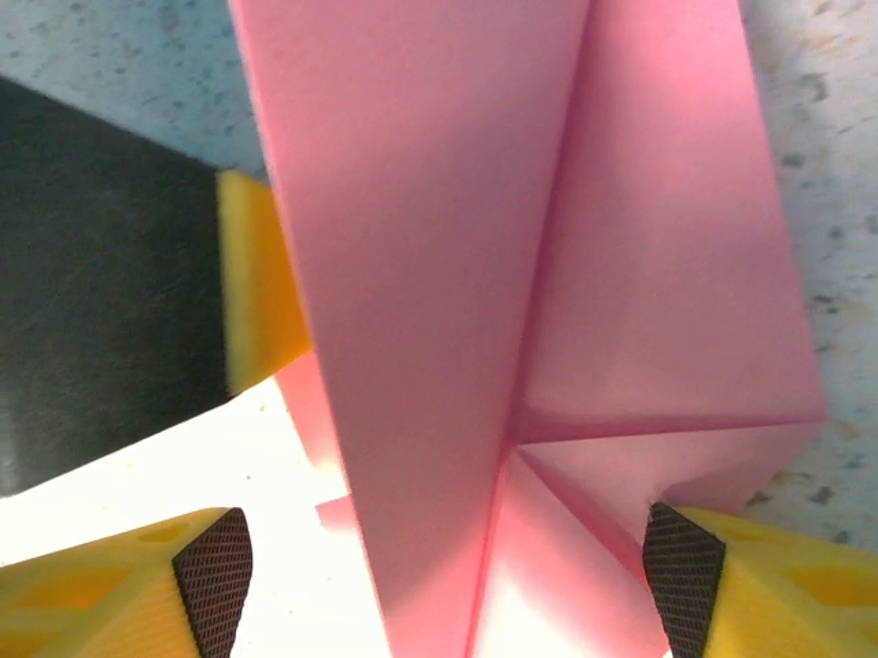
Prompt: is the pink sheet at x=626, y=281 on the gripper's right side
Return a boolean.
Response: True

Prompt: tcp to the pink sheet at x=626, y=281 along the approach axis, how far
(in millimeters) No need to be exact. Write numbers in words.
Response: Eighteen millimetres

